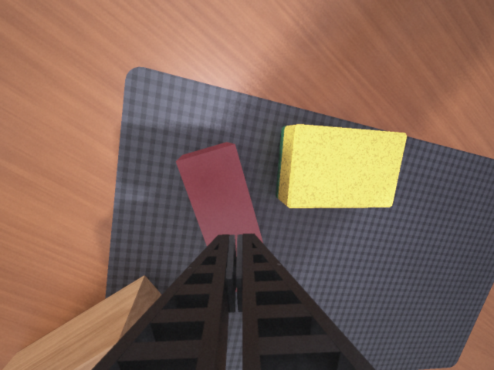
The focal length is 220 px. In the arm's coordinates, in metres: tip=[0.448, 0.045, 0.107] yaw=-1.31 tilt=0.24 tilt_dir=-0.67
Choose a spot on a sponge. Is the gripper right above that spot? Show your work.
Sponge: at (338, 166)
Where the gripper would land: (223, 207)
Error right in the image ≈ 0.090 m
Error up in the image ≈ 0.018 m
Image right, in the arm's axes = (cos(yaw), sin(yaw)) = (cos(-1.31), sin(-1.31)) = (0.258, -0.966)
Image up, in the arm's axes = (-sin(yaw), cos(yaw)) = (0.966, 0.258)
Move = error right × image right + error up × image up = 0.090 × (0.258, -0.966) + 0.018 × (0.966, 0.258) = (0.041, -0.082) m
Target = tip + move = (0.448, 0.045) + (0.041, -0.082) = (0.489, -0.037) m
Distance to move = √(0.041² + (-0.082)²) = 0.092 m
Lined up (within 0.02 m)? 0.092 ≥ 0.02, so no
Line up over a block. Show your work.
Block: at (218, 192)
Where the gripper would land: (223, 207)
Error right in the image ≈ -0.003 m
Error up in the image ≈ 0.010 m
Image right, in the arm's axes = (cos(yaw), sin(yaw)) = (cos(-1.31), sin(-1.31)) = (0.258, -0.966)
Image up, in the arm's axes = (-sin(yaw), cos(yaw)) = (0.966, 0.258)
Move = error right × image right + error up × image up = -0.003 × (0.258, -0.966) + 0.010 × (0.966, 0.258) = (0.009, 0.005) m
Target = tip + move = (0.448, 0.045) + (0.009, 0.005) = (0.457, 0.050) m
Distance to move = √(0.009² + 0.005²) = 0.010 m
Lined up before moving (within 0.02 m)? 0.010 < 0.02, so yes
